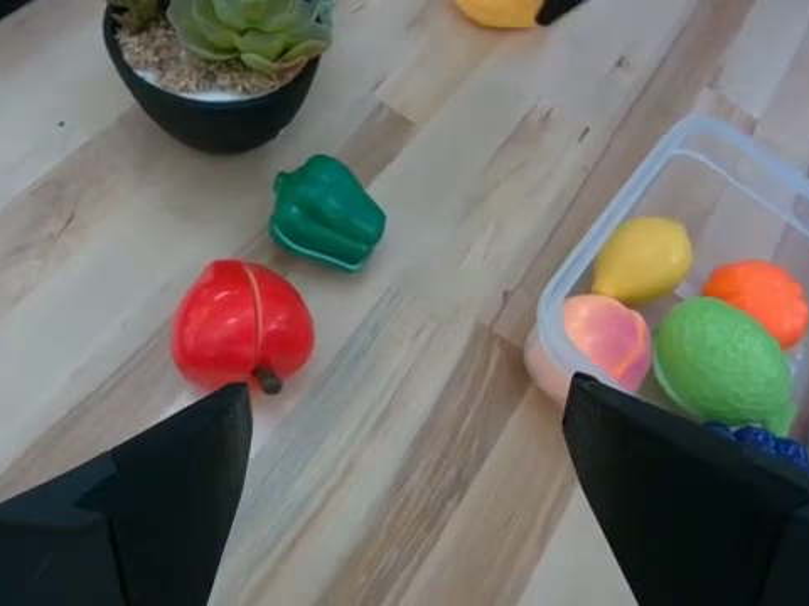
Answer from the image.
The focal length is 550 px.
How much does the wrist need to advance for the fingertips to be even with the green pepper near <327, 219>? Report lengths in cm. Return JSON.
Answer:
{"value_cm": 15.6}
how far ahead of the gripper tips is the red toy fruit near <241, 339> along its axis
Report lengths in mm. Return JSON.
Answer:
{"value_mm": 100}
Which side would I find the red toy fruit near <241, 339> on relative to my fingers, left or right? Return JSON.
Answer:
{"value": "left"}
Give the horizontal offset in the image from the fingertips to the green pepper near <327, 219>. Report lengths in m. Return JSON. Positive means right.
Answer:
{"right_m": -0.023}
